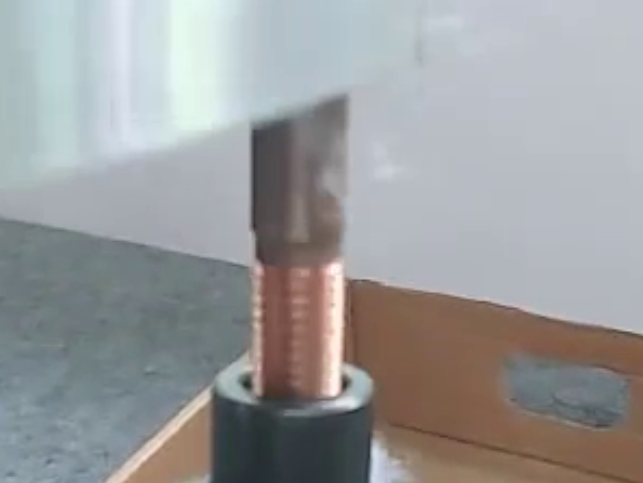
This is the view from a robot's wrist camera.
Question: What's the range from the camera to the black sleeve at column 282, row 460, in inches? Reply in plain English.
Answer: The black sleeve at column 282, row 460 lies at roughly 4.2 inches from the camera.

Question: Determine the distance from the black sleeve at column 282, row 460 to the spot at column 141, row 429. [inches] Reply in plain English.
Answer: Straight-line distance, the black sleeve at column 282, row 460 to the spot at column 141, row 429: 13.1 inches.

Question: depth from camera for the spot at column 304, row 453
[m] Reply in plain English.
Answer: From where the picture was taken, the spot at column 304, row 453 is about 0.106 metres away.

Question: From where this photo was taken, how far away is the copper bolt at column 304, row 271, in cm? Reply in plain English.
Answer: Relative to the camera, the copper bolt at column 304, row 271 sits at a depth of 10.6 centimetres.

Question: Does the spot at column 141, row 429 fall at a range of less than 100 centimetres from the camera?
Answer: yep

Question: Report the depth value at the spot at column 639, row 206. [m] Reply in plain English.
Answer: The estimated depth of the spot at column 639, row 206 from the camera is 0.456 metres.

